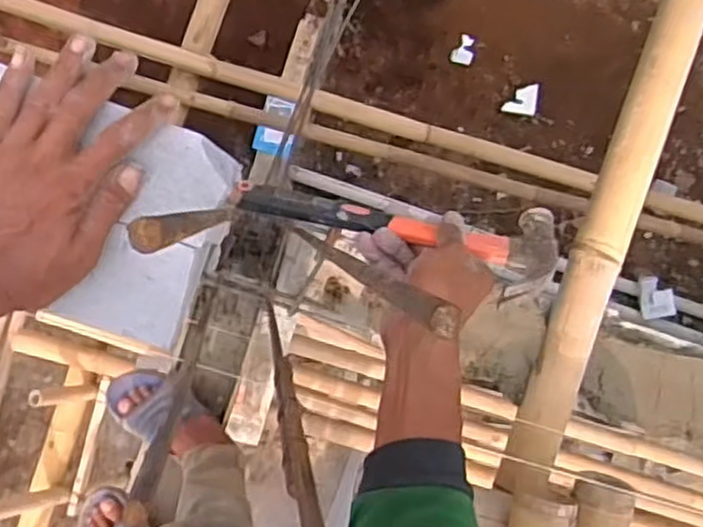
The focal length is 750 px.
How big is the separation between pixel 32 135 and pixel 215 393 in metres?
0.926

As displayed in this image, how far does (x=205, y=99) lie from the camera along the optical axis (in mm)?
2423

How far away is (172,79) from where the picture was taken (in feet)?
7.892

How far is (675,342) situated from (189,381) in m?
0.798

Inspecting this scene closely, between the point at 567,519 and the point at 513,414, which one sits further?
the point at 513,414

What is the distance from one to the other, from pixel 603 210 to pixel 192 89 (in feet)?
5.627

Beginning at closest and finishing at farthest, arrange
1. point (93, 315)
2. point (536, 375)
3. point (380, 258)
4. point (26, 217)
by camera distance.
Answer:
1. point (26, 217)
2. point (93, 315)
3. point (380, 258)
4. point (536, 375)

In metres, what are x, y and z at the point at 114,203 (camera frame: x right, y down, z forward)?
(-0.153, -0.038, 0.485)

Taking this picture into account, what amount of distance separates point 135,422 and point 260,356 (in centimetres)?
113.4

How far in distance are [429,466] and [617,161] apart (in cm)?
59.6

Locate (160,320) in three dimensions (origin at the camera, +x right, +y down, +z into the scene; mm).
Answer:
(-130, 39, 513)

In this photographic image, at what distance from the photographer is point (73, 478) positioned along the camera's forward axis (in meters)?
2.382

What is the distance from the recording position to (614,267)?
3.066 ft

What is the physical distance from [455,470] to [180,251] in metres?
0.237

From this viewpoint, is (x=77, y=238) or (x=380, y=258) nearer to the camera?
(x=77, y=238)

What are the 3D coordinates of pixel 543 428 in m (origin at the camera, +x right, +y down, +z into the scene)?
(0.246, 0.211, 0.958)

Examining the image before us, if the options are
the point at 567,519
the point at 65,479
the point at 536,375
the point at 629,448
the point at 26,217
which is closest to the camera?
the point at 26,217

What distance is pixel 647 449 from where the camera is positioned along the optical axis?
105.51 inches

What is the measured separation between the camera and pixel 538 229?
658 mm

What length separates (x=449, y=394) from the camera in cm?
51.8

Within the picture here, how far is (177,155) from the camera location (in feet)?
1.667

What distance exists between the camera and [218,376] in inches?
52.82

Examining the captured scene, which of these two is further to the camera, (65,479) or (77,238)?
(65,479)
